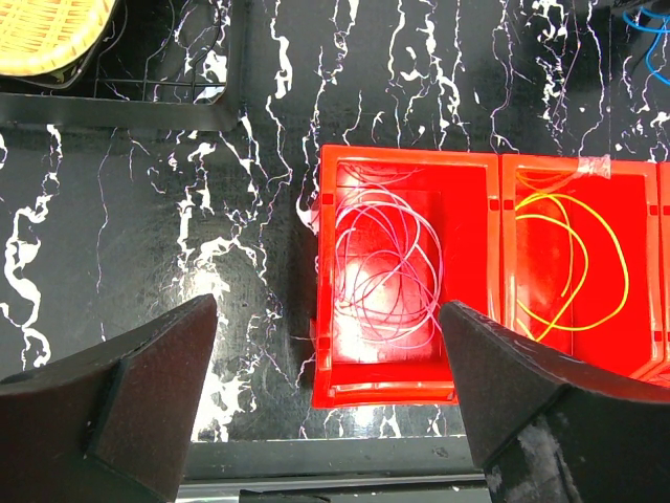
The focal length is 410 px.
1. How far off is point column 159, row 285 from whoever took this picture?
The camera is 12 inches from point column 159, row 285.
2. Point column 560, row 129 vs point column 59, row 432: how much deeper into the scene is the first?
Around 12 inches deeper.
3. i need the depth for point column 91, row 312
12 inches or so.
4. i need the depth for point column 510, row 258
Somewhere near 11 inches.
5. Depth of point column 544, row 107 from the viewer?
Maybe 14 inches.
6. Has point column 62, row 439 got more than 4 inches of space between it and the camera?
nope
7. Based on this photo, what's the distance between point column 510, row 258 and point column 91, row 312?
They're about 12 inches apart.
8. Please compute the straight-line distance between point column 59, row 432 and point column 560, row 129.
Best guess: 16 inches.
